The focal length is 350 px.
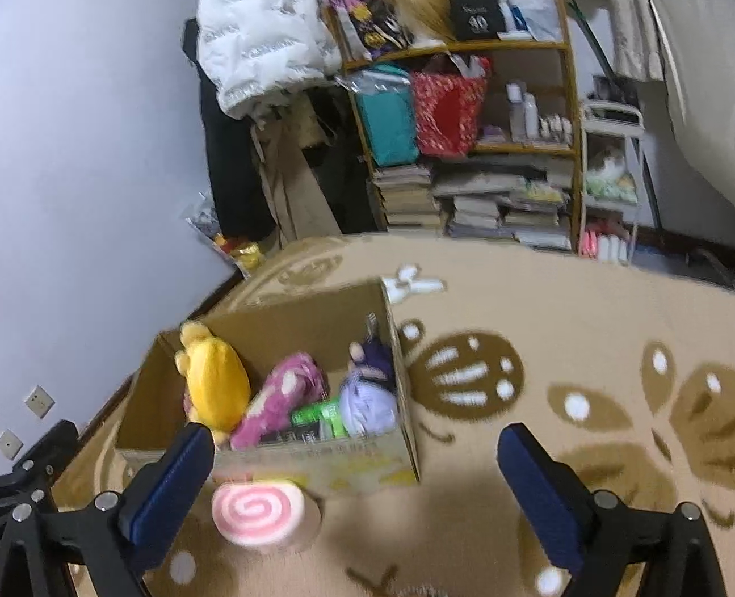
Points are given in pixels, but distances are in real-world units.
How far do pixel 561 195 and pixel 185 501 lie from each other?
1.184 metres

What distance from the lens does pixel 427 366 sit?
0.353 m

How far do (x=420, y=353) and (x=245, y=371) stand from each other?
0.185 metres

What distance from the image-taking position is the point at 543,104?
93.5cm

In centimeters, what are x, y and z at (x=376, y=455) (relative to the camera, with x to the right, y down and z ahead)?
(0.6, 10.1, 21.0)

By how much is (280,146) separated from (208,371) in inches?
38.53

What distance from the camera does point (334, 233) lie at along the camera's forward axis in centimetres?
124.4

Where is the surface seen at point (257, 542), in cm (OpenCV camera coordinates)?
(-7.9, 17.5, 19.9)

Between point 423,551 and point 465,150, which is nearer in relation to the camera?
point 423,551

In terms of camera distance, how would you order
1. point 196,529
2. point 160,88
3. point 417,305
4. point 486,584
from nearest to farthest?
point 486,584 → point 196,529 → point 417,305 → point 160,88

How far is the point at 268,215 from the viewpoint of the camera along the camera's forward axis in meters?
1.161

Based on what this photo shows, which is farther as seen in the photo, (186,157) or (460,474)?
(186,157)

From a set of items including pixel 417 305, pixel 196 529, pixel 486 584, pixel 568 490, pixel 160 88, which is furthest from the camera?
pixel 160 88

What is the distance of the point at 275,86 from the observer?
0.737m

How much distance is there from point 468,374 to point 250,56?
87.6 cm

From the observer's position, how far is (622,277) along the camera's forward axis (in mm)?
393

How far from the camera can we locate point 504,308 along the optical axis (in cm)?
39.4

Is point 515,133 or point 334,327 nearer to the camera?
point 334,327

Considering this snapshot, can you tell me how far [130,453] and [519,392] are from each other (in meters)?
0.345

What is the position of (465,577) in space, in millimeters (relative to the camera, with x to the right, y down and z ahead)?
(75, 201, 188)

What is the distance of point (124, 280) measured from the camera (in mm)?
995

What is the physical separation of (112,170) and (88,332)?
55.0 centimetres

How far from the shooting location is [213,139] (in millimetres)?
986
